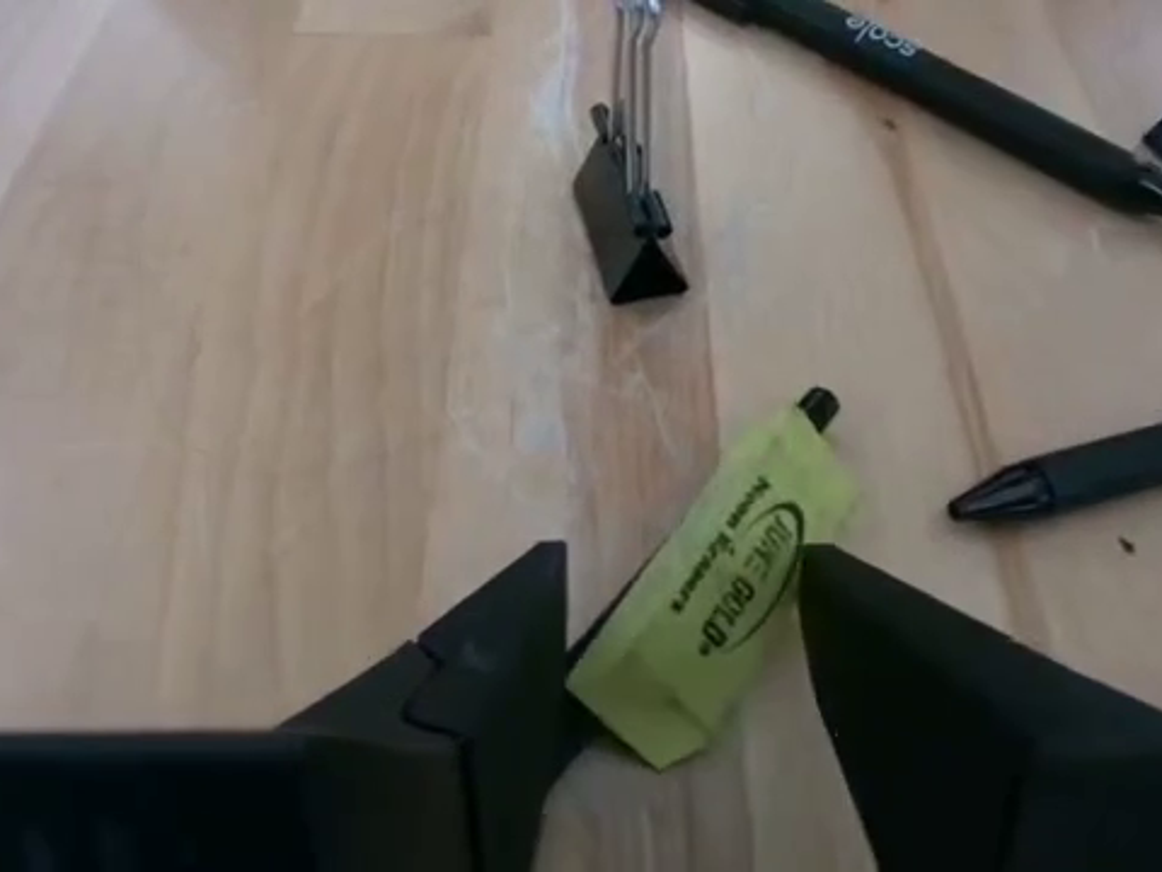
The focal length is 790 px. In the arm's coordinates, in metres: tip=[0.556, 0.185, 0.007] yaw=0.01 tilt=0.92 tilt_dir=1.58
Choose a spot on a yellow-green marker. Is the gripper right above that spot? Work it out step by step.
Yellow-green marker: at (717, 594)
Where the gripper would land: (681, 572)
Offset right in the image ≈ 0.004 m
Offset up in the image ≈ -0.004 m
Image right, in the arm's axes = (cos(yaw), sin(yaw)) = (cos(0.01), sin(0.01)) = (1.000, 0.010)
Image up, in the arm's axes = (-sin(yaw), cos(yaw)) = (-0.010, 1.000)
Move = offset right · image right + offset up · image up = 0.004 · (1.000, 0.010) + (-0.004) · (-0.010, 1.000) = (0.004, -0.004) m
Target = tip + move = (0.556, 0.185) + (0.004, -0.004) = (0.560, 0.181) m
Length of the move = √(0.004² + (-0.004)²) = 0.006 m
Lined up (within 0.02 m)? 0.006 < 0.02, so yes
